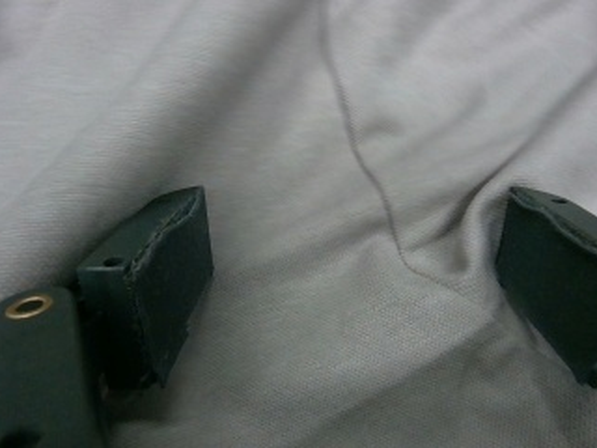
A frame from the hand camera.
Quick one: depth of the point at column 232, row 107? 4 inches
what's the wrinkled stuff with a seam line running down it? It's a piece of grey fabric, possibly a garment.
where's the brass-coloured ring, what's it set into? It's set into the dark gripper part at the lower left.
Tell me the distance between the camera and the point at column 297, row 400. 4 inches
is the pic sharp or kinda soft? a bit soft and grainy
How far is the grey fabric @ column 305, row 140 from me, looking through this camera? 5 inches
